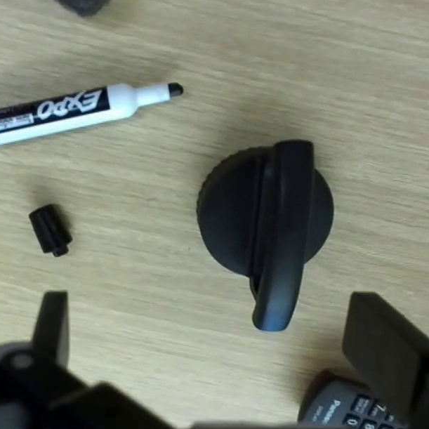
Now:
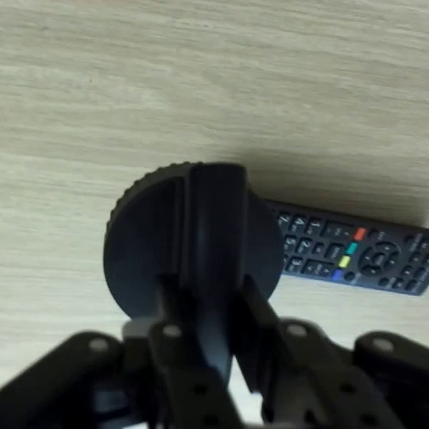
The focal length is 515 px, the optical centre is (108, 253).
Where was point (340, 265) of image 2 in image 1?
out of view
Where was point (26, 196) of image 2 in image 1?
[109, 347]
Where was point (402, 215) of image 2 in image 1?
out of view
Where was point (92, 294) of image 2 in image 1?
out of view
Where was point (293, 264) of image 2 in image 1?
out of view
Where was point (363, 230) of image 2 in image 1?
out of view
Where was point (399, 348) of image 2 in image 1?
on the gripper
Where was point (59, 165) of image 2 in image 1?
[146, 322]
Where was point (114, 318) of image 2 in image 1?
out of view
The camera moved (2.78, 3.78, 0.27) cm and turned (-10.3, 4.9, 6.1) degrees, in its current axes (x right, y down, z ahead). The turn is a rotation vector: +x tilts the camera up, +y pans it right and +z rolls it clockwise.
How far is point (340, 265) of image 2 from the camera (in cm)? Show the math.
Match in image 1: out of view, so can't triangulate
Depth ≈ 33.4 cm
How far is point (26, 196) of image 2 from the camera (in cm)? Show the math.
Match in image 1: (109, 347)
Lens distortion: small
With the camera's turn undone = (109, 347) rotated by (10.3, -4.9, -6.1) degrees = (70, 255)
Parallax in y = 255 - 196 = 59 px
Pixels from centre = 255 - 253 = 2 px
Depth = (focal length * move down - pixels from centre * move ahead) / parallax = (515 * 3.78 - 2 * 0.27) / 59 = (1946.7 - 0.54) / 59 = 1946.16 / 59 = 33.0 cm
